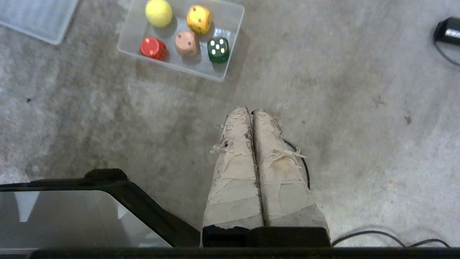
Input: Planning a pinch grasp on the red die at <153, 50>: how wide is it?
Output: About 6.2 cm
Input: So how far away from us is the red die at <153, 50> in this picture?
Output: About 55.9 cm
